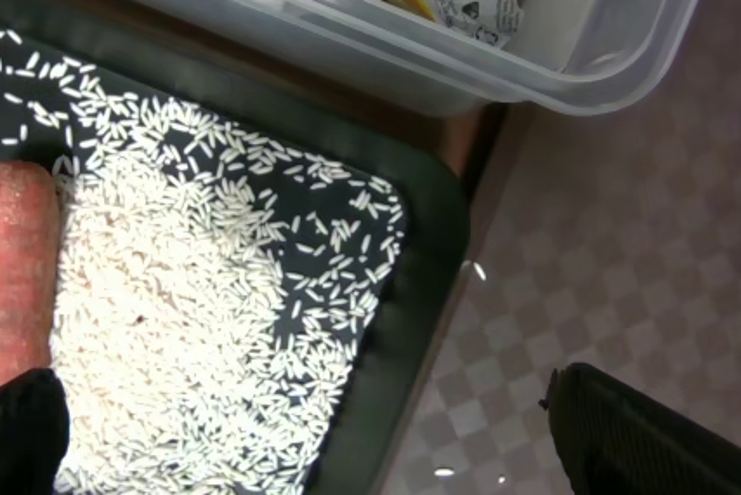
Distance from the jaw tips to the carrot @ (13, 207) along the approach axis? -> About 8.8 centimeters along the axis.
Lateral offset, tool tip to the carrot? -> About 9.2 centimeters to the left, I think.
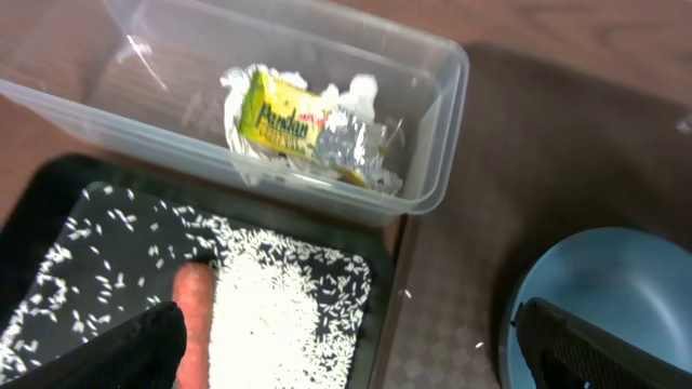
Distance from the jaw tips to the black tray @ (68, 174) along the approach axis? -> About 17.5 centimeters along the axis.
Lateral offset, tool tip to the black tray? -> About 21.5 centimeters to the left, I think.
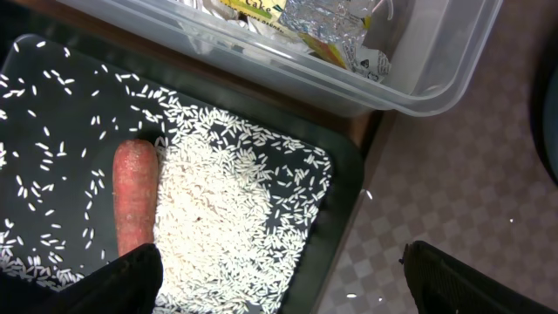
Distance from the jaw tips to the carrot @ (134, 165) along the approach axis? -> About 8.7 centimeters along the axis.
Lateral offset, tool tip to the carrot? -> About 9.2 centimeters to the left, I think.
